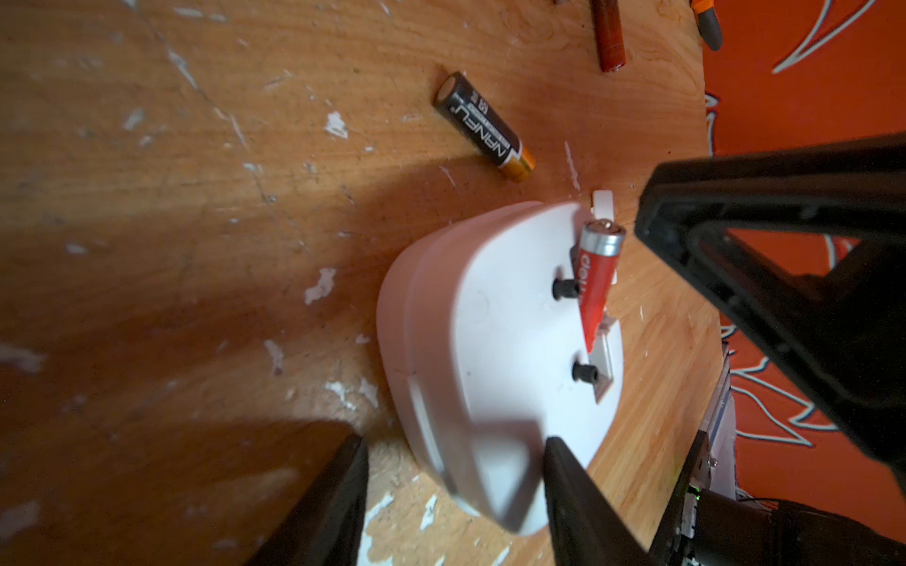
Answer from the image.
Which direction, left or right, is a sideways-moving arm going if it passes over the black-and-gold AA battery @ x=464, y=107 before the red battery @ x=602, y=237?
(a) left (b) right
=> b
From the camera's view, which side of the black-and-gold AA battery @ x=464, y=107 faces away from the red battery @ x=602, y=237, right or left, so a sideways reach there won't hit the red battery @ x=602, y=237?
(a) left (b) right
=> a
